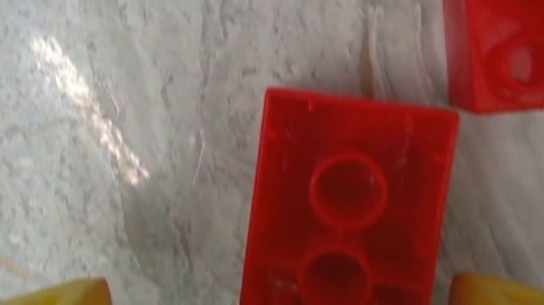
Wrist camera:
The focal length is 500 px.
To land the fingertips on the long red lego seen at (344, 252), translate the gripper 11 millimetres to the right, 14 millimetres up and 3 millimetres back.
